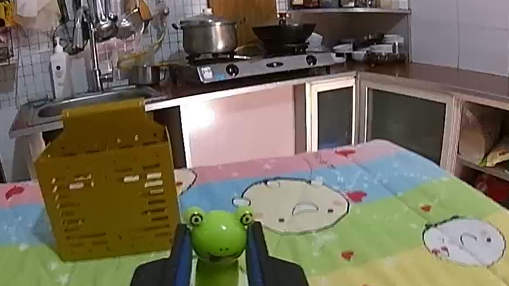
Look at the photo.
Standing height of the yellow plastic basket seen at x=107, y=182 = 0.14 m
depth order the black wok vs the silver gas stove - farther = The black wok
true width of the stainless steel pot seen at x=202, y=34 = 0.24 m
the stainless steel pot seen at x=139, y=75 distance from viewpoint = 1.69 m
